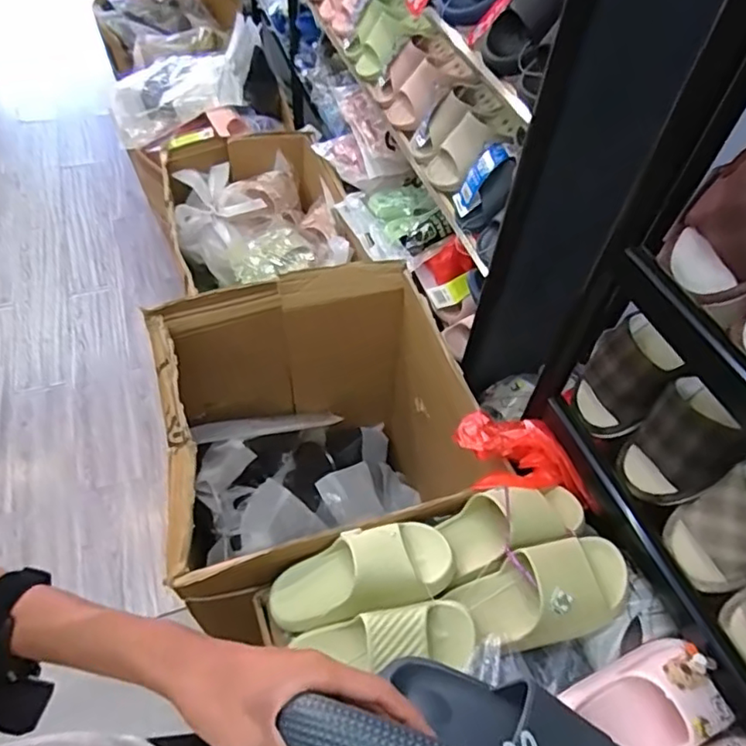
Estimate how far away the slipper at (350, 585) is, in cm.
72.6
